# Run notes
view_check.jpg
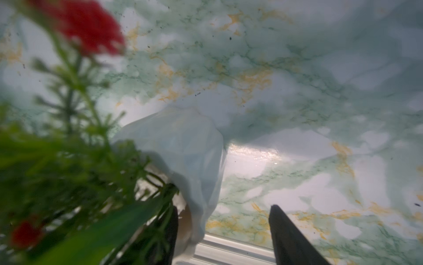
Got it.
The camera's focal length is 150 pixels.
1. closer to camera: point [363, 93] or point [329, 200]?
point [363, 93]
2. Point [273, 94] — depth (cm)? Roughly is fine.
14
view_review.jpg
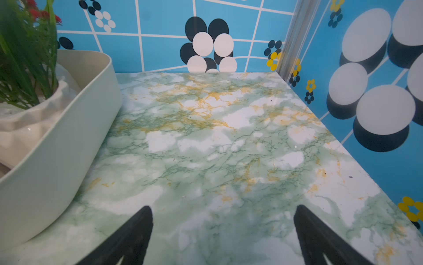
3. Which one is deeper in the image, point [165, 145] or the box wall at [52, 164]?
point [165, 145]
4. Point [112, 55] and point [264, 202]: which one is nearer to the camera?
point [264, 202]
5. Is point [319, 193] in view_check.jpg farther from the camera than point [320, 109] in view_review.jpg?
No
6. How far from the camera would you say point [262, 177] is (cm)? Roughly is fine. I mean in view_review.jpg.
21
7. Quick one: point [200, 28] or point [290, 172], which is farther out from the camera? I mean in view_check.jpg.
point [290, 172]
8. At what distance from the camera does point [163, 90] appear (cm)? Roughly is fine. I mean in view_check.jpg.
15
